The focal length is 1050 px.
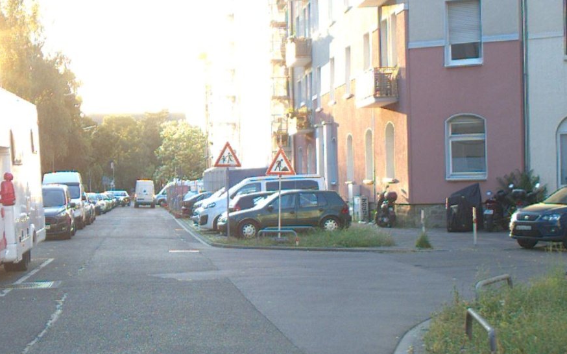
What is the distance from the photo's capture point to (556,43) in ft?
110

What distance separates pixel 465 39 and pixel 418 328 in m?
23.9

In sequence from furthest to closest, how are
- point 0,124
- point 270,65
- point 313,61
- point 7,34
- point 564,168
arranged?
point 270,65, point 313,61, point 564,168, point 7,34, point 0,124

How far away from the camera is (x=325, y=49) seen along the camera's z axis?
5036 centimetres

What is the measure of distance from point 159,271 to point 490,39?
17.9 meters

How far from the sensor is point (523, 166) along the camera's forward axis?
34040 millimetres

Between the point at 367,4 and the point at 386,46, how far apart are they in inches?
73.9

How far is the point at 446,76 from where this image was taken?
1370 inches

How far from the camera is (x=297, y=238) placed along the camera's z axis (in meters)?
27.7

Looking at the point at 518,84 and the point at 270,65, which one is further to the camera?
the point at 270,65

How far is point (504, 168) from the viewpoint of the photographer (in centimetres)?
3406

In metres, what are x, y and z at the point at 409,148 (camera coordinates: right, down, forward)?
(4.11, -0.91, 35.19)

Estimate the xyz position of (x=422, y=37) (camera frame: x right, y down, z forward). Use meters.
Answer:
(4.50, -4.36, 35.03)

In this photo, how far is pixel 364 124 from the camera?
4241cm

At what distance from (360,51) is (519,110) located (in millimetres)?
10301

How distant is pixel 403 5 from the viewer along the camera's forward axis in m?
35.4

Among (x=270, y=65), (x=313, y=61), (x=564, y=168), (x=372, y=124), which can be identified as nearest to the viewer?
(x=564, y=168)

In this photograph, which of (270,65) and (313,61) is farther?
(270,65)

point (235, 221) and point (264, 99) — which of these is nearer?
point (235, 221)

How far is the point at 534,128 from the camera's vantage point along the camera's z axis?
3343cm

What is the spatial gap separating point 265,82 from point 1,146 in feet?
151

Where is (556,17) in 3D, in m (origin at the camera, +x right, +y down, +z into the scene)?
(8.40, -4.69, 33.57)

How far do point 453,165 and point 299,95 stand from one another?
82.9 ft
